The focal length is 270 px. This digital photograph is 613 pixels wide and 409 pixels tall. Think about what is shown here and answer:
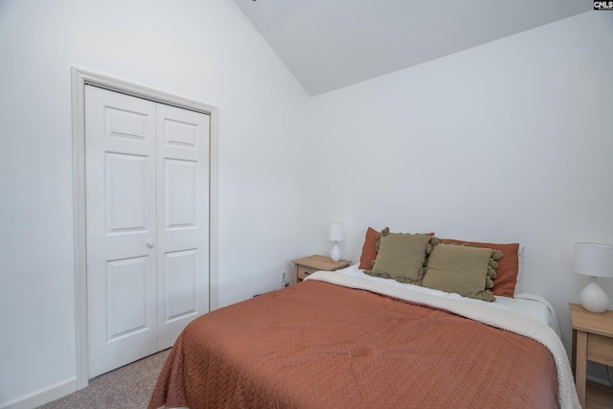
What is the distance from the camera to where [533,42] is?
2025 millimetres

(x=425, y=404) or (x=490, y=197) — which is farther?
(x=490, y=197)

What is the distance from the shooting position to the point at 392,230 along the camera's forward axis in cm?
275

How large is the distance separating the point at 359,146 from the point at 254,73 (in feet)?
4.43

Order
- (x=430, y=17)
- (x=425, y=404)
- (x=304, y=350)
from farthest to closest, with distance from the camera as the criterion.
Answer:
(x=430, y=17) → (x=304, y=350) → (x=425, y=404)

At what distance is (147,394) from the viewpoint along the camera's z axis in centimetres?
173

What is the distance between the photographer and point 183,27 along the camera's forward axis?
222cm

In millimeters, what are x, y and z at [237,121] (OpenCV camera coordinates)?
(-686, -823, 2672)

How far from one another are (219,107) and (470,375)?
2.58 meters

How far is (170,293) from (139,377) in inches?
23.6

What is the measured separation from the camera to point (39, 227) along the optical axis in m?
1.63

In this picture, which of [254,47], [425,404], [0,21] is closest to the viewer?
[425,404]

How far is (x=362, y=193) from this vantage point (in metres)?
2.99

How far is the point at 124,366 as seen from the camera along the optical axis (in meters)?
2.01

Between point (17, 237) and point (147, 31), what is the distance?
5.36 ft

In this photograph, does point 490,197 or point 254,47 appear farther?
point 254,47

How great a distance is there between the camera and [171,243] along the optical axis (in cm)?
227

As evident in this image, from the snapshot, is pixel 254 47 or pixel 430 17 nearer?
pixel 430 17

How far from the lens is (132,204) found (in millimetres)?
2035

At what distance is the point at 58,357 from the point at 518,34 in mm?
3925

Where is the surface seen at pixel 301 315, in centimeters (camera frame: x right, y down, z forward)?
(-3, 62, 151)

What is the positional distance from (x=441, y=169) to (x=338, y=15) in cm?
164

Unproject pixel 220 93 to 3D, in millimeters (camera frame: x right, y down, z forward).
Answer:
(-800, -1037, 2525)
